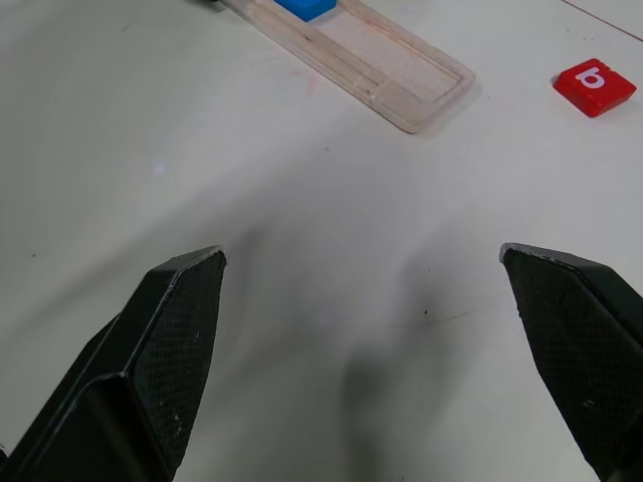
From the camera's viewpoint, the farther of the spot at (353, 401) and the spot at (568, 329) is the spot at (353, 401).
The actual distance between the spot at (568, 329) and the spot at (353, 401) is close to 76 mm.
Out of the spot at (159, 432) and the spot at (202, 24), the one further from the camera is the spot at (202, 24).
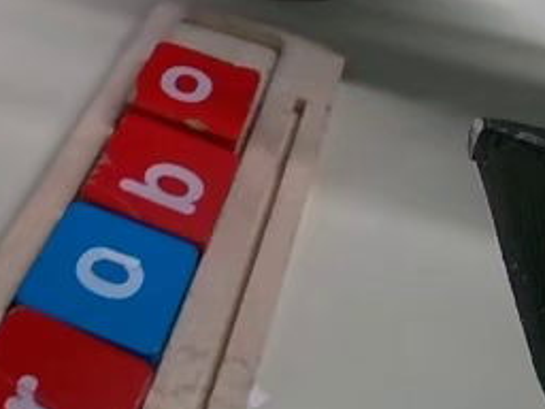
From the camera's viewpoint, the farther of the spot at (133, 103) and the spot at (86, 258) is the spot at (133, 103).
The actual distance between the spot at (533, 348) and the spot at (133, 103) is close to 135 mm.
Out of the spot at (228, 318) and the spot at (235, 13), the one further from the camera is the spot at (235, 13).
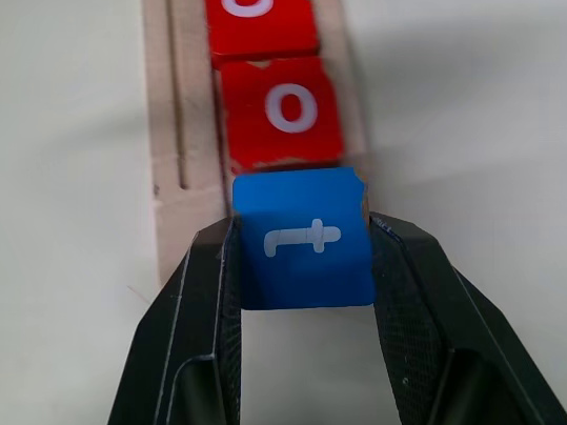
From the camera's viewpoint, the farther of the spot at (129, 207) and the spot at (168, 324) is the spot at (129, 207).
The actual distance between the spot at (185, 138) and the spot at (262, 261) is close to 48 mm.
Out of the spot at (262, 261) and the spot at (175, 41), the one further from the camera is the spot at (175, 41).
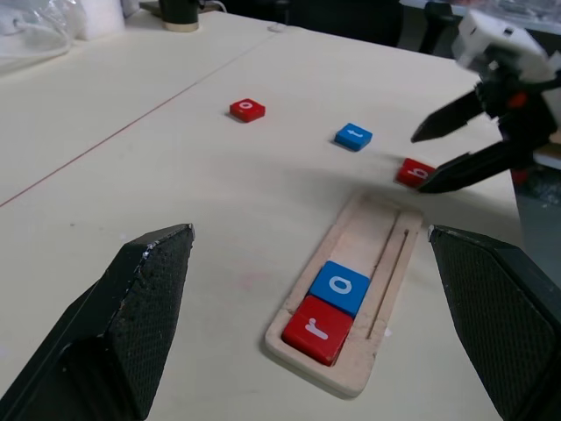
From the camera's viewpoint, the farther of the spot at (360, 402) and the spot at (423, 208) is the spot at (423, 208).
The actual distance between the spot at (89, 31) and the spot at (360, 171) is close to 478 mm.
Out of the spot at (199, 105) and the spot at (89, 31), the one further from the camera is the spot at (89, 31).
